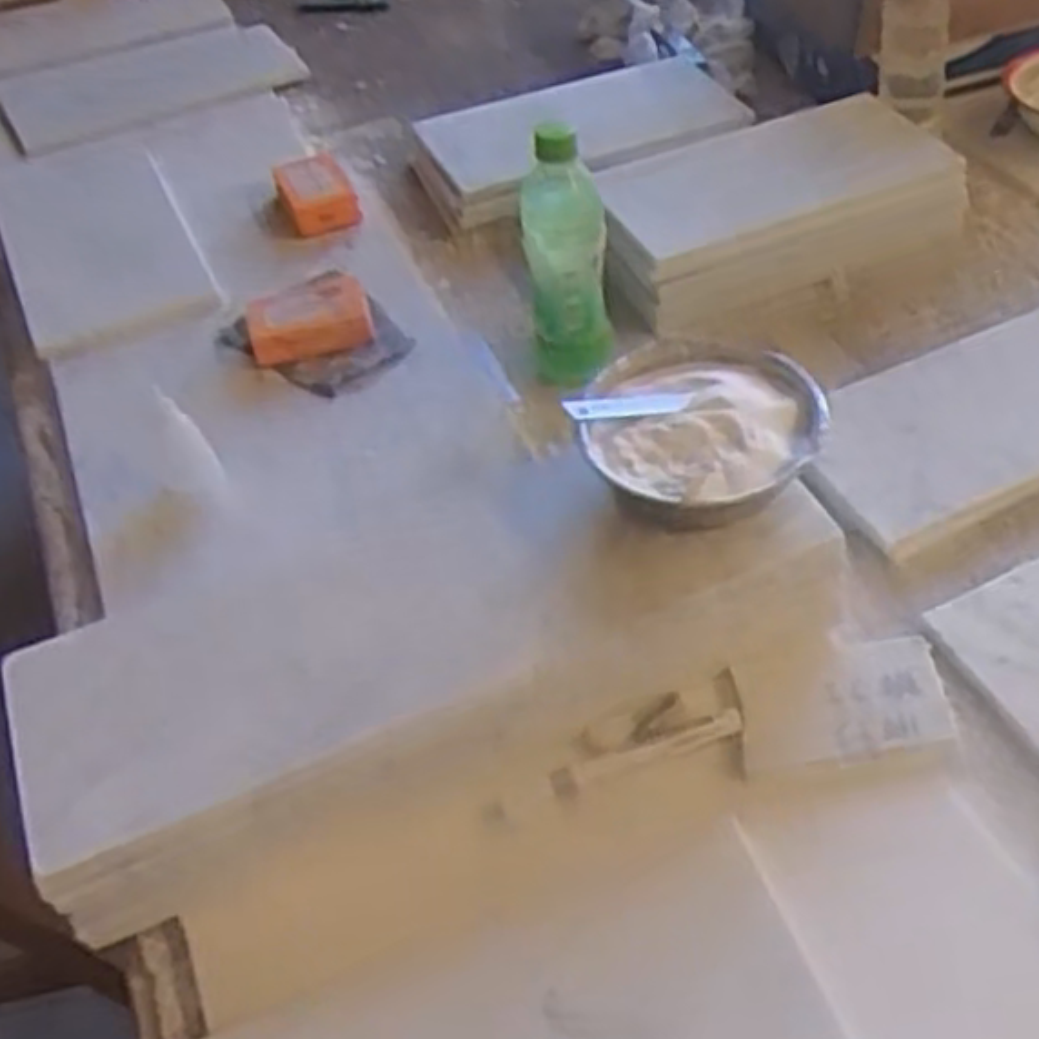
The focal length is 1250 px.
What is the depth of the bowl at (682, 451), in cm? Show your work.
Endpoints: (564, 410), (830, 410)
True span ≈ 16.5 cm
Apparent span = 830 − 564 = 266 px
Depth = focal length × true span ÷ apparent span = 1250 × 16.5 ÷ 266 = 77.5 cm
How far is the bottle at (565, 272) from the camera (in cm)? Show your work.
Endpoints: (550, 124), (582, 385)
True span ≈ 20.2 cm
Apparent span = √((582 − 550)² + (385 − 124)²) = 263 px
Depth = focal length × true span ÷ apparent span = 1250 × 20.2 ÷ 263 = 96.0 cm
